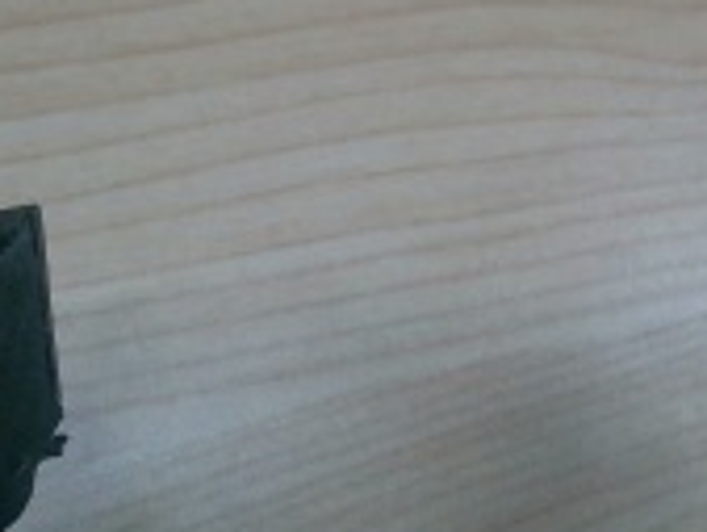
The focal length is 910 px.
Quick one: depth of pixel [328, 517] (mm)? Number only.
117
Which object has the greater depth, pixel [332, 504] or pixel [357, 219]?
pixel [357, 219]
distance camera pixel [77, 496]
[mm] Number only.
116
